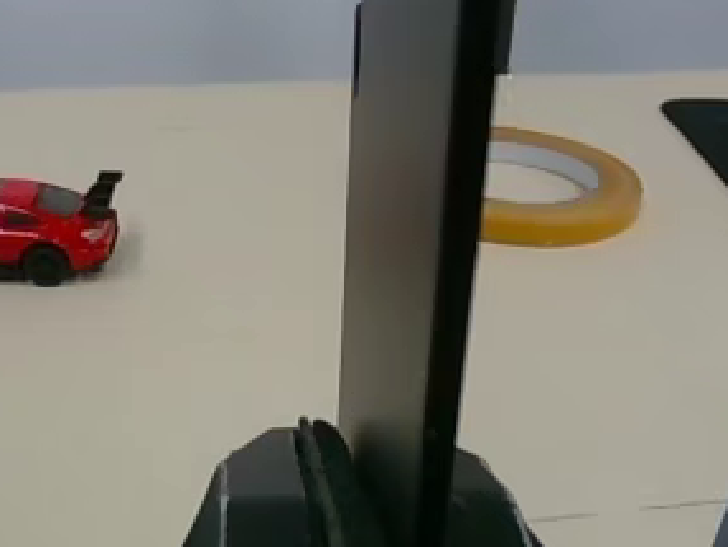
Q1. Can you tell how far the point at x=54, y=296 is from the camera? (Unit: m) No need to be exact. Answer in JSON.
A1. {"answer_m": 0.36}

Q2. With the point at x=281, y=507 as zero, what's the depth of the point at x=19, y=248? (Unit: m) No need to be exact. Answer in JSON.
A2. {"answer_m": 0.29}

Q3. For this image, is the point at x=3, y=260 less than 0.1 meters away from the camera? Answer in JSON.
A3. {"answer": false}

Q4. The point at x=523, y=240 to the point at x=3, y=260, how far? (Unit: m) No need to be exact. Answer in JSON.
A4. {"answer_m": 0.20}

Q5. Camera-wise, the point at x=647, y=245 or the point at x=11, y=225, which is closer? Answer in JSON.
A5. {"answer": "point at x=11, y=225"}

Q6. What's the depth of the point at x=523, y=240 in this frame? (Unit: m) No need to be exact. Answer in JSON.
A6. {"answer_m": 0.41}

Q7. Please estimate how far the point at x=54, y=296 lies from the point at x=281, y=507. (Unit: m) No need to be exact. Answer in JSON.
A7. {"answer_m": 0.30}

